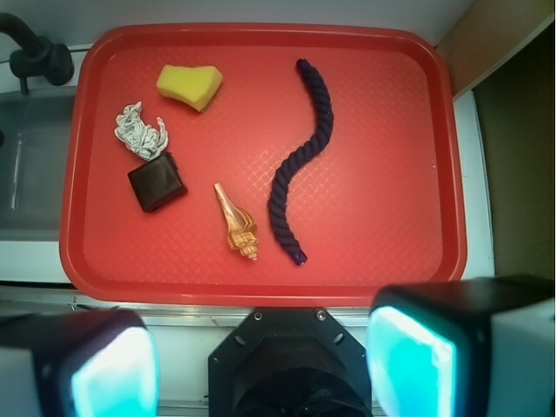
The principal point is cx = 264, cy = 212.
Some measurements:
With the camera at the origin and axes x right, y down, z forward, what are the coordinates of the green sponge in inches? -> (-2.9, -5.0, 11.1)
